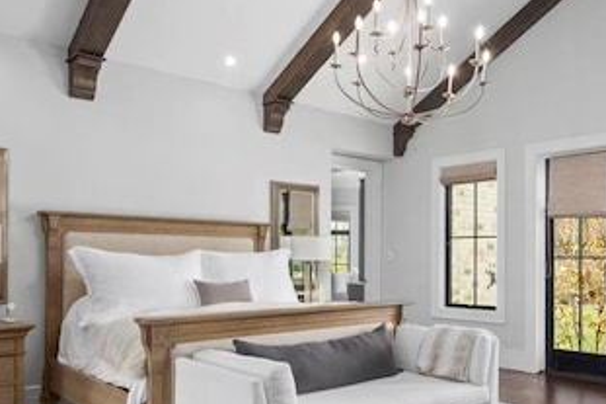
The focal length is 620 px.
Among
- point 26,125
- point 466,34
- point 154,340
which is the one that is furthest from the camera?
point 466,34

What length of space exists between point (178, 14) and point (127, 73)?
73 centimetres

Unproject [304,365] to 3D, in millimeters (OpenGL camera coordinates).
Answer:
(20, -891, -3317)

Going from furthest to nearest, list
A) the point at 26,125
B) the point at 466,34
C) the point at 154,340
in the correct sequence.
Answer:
the point at 466,34
the point at 26,125
the point at 154,340

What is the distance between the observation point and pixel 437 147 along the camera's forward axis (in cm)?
679

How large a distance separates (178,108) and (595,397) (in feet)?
14.2

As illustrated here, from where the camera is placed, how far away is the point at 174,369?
10.5 feet

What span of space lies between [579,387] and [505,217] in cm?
181

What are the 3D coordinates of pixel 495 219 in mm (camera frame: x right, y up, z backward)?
(2003, -182, -6150)

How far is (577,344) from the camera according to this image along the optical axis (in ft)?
17.8

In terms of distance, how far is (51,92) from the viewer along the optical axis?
5.16m

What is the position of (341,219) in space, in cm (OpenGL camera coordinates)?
(72, -32, -1074)

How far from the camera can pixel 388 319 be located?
4198mm

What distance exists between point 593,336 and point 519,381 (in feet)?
2.72

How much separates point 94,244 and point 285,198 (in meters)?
1.92

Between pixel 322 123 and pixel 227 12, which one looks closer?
pixel 227 12

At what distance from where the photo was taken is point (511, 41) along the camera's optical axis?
6.04m

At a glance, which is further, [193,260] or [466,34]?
[466,34]

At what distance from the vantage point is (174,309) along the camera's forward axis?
4645 mm

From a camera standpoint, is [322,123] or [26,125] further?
[322,123]

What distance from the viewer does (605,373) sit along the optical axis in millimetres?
5192

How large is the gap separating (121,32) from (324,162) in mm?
2340

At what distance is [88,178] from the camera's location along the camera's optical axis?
17.2 feet
